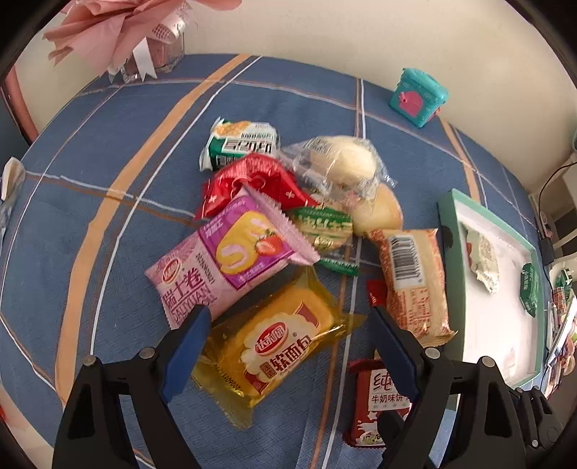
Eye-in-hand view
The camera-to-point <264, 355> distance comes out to 10.1 cm.
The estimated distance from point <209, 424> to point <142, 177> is 21.9 cm.
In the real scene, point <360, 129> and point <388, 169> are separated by 6.8 cm, point to point.
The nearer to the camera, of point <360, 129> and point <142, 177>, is point <142, 177>.
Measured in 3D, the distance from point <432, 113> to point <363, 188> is 26.9 cm.
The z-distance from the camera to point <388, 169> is 22.0 cm.
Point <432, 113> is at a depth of 25.2 cm.
